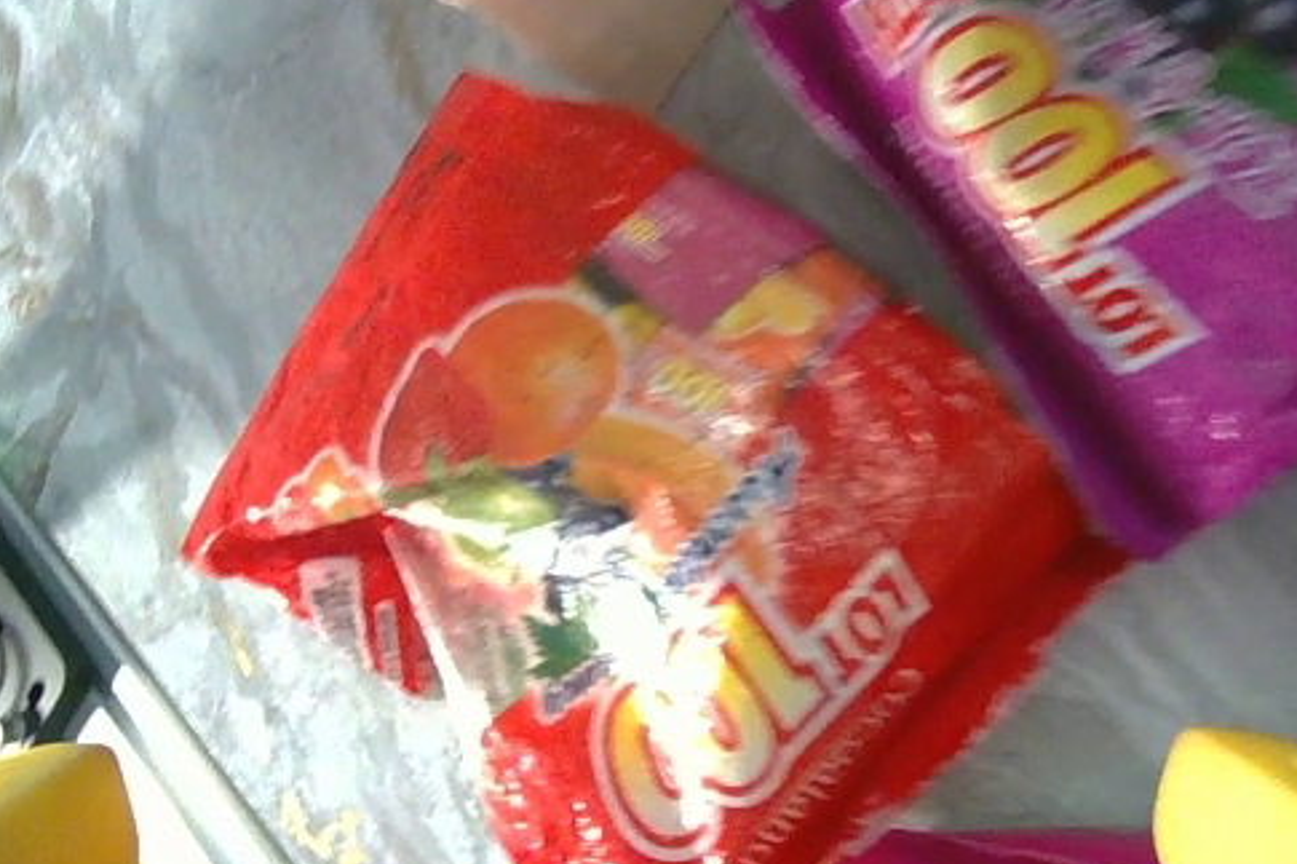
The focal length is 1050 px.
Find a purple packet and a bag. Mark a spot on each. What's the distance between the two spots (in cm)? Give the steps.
Purple packet: pixel (1159, 62), depth ≈ 15.6 cm
Bag: pixel (736, 544), depth ≈ 17.0 cm
Difference across the image ≈ 9.7 cm
Depth difference = 17.0 - 15.6 = 1.4 cm
Total distance = sqrt(difference across the image^2 + depth difference^2) = sqrt(9.7^2 + 1.4^2) = 9.8 cm
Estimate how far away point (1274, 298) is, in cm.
14.6
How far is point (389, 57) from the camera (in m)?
0.305
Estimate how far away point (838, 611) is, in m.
0.169
